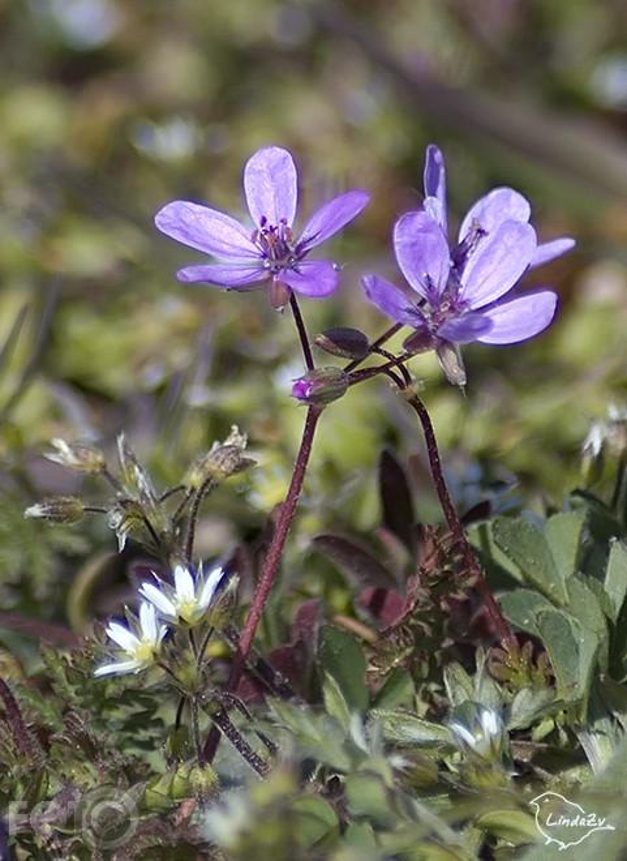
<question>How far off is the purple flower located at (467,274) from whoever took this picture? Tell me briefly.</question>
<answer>Estimated at 0.129 m.</answer>
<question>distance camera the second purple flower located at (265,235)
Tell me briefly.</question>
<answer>Maybe 0.130 m.</answer>
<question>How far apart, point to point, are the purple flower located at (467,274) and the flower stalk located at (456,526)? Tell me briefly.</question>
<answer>Just about 0.017 m.</answer>
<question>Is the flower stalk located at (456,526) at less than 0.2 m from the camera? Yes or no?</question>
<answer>yes</answer>
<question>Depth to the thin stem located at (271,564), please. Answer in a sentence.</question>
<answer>Its depth is about 0.125 m.</answer>
